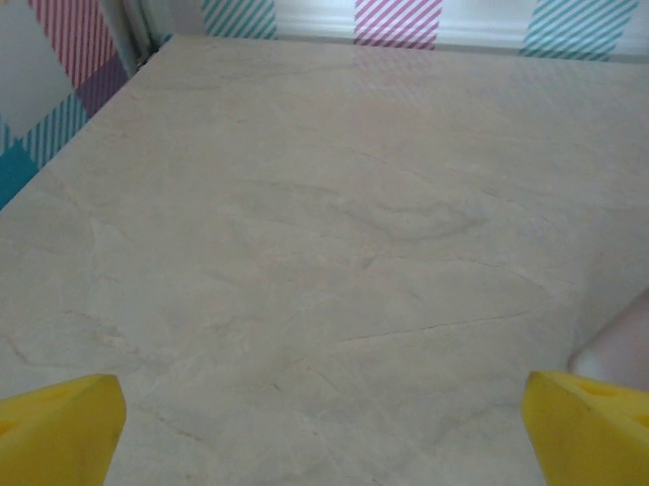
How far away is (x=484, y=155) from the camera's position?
29.8 centimetres

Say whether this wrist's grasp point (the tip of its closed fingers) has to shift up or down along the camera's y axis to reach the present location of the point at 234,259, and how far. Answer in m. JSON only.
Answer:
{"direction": "up", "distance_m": 0.026}

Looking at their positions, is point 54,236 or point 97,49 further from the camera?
point 97,49

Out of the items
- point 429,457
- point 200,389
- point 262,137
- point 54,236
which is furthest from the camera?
point 262,137

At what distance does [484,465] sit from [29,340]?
0.233 meters

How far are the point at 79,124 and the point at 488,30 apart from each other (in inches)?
17.27

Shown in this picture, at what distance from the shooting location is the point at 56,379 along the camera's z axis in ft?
0.647

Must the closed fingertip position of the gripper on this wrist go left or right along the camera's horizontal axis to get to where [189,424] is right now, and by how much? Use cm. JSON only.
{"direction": "left", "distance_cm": 6.0}

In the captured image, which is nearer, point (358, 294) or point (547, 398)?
point (547, 398)

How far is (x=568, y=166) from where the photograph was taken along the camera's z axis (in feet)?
0.944

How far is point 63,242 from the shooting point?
256mm

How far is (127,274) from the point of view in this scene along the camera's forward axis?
23.7 centimetres

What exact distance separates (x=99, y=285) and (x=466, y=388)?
0.209 meters

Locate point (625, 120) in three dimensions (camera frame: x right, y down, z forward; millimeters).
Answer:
(249, -101, 320)

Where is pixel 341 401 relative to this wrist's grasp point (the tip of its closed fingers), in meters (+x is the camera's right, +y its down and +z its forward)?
(0.010, 0.039, 0.093)

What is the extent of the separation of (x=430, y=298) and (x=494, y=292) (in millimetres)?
36

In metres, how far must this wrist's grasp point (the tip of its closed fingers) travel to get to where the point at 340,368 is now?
0.107

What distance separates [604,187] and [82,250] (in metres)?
0.351

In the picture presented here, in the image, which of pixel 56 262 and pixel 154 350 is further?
pixel 56 262

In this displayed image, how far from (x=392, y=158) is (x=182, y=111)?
191mm

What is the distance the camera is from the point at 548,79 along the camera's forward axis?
36.6 centimetres

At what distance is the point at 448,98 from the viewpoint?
35.0 centimetres

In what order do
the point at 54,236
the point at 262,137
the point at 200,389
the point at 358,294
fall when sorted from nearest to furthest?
the point at 200,389 < the point at 358,294 < the point at 54,236 < the point at 262,137

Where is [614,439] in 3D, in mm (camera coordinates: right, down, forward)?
(50, 33, 66)

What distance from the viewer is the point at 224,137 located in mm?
324

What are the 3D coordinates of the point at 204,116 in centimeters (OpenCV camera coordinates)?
(-9.9, -11.1, 34.4)

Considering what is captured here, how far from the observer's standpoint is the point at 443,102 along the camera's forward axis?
0.346 meters
